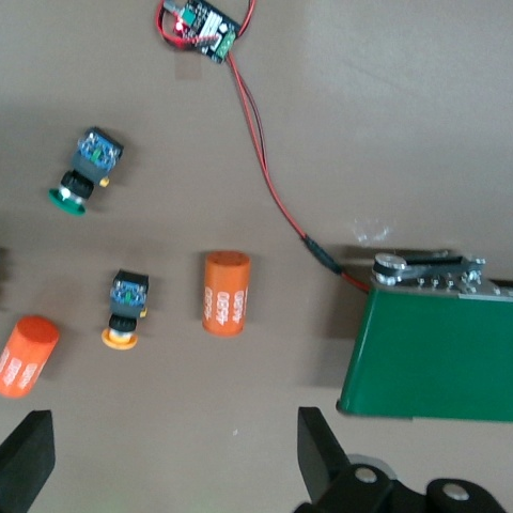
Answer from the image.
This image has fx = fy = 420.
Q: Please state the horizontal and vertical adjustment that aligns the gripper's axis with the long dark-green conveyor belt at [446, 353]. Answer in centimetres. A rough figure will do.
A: It's 25 cm right and 5 cm down.
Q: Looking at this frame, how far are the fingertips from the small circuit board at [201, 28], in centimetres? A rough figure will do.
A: 32 cm, roughly.
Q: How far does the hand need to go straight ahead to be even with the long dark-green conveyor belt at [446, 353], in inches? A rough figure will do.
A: 10 in or so.
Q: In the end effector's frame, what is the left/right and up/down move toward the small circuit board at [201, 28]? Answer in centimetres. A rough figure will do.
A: You'd move 1 cm right and 24 cm up.
